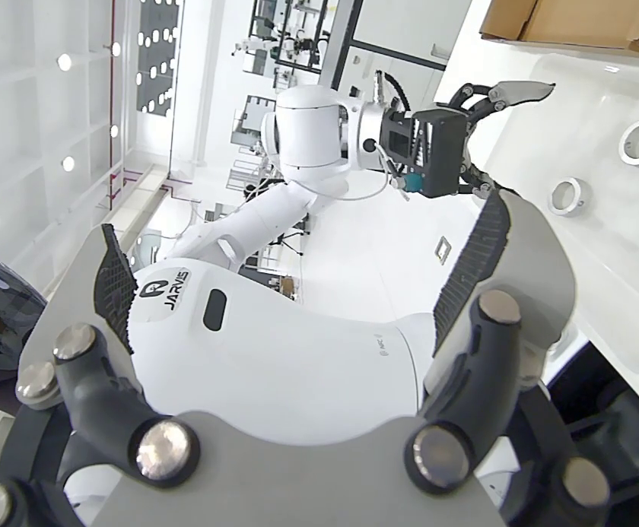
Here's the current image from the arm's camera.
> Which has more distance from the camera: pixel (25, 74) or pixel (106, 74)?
pixel (106, 74)
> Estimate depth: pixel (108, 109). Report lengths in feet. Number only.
17.9
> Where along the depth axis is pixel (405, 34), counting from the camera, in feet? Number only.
3.1
